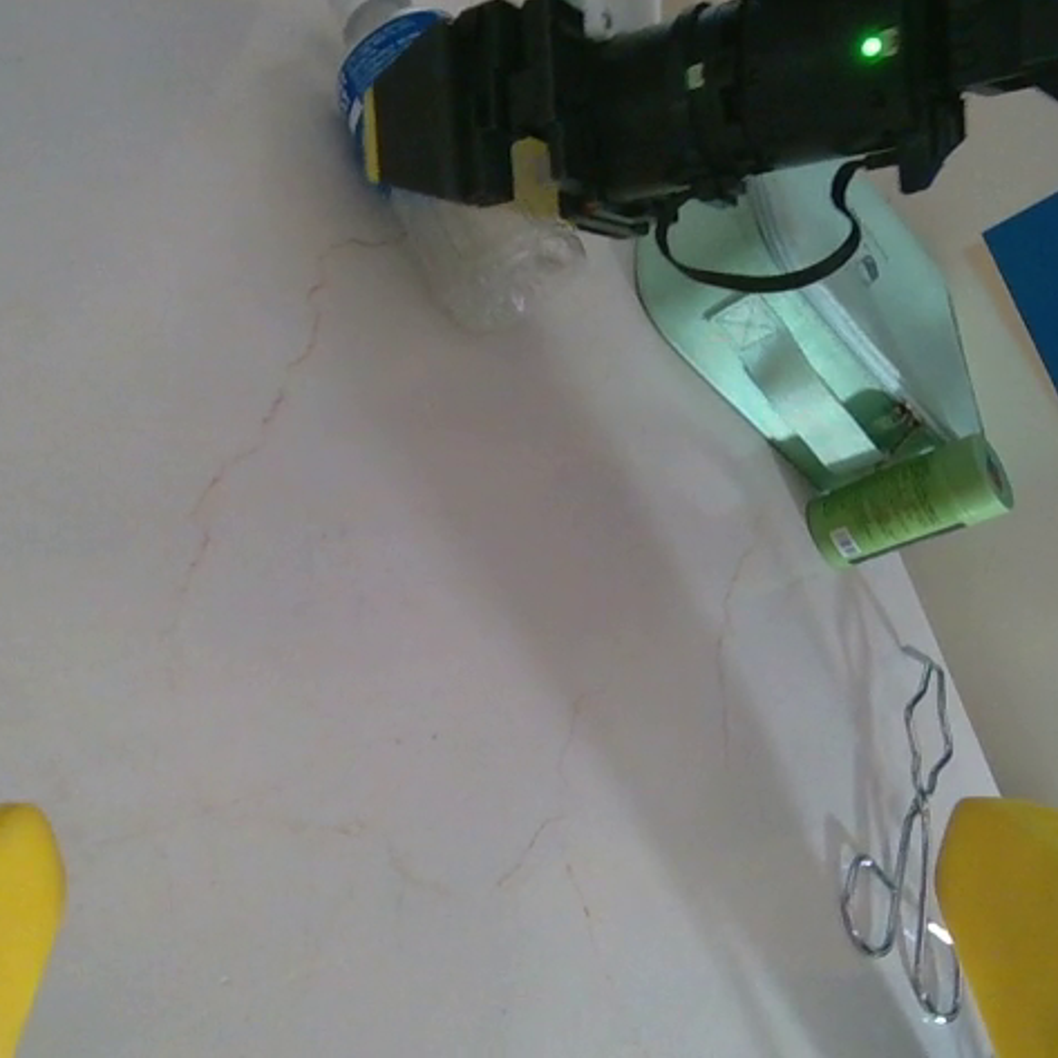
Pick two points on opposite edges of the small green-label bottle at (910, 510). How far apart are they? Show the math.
Physical span ≈ 4.9 cm
Edge pixels: (894, 461), (920, 539)
Span in the image = sqrt((920 - 894)^2 + (539 - 461)^2) = 82 px
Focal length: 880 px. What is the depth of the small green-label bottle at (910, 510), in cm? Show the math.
Distance from the camera = focal length * physical span / span in the image = 880 * 4.9 / 82 = 52.6 cm
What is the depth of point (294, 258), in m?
0.34
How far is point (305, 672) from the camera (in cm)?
27.4
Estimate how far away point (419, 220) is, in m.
0.38
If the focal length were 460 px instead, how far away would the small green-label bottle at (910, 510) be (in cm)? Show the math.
Distance from the camera = focal length * physical span / span in the image = 460 * 4.9 / 82 = 27.5 cm
